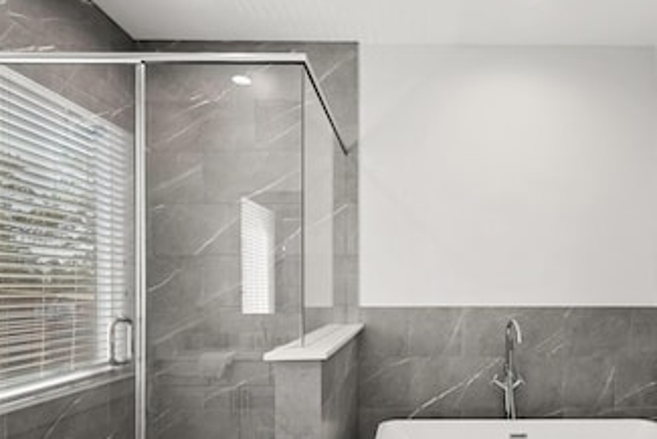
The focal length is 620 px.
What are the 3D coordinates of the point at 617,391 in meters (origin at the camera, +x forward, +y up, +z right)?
(3.26, -0.97, 1.64)

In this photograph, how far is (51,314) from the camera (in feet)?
7.68

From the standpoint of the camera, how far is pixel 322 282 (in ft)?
9.73

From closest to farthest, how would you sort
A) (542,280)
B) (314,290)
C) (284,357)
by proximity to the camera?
(284,357) < (314,290) < (542,280)

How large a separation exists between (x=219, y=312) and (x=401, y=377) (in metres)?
1.47

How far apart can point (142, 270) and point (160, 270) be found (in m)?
0.06

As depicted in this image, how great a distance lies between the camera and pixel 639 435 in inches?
115

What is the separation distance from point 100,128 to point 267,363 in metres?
1.02

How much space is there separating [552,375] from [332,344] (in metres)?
1.58

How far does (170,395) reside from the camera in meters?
2.28

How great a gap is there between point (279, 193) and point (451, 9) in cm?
145

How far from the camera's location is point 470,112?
3507mm

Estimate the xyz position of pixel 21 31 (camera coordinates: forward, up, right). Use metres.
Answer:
(2.78, 0.74, -1.21)

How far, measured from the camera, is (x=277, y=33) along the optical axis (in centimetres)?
359

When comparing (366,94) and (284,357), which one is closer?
(284,357)

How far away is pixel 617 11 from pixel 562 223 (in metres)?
1.12

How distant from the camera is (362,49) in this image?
3636 mm

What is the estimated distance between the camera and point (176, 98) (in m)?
2.35

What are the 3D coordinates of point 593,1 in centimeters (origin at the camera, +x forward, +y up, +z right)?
(296, 105, 128)

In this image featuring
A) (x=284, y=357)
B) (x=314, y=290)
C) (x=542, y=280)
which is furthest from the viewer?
(x=542, y=280)

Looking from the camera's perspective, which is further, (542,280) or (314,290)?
(542,280)

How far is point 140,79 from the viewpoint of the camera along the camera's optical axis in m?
2.36

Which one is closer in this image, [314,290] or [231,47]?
[314,290]
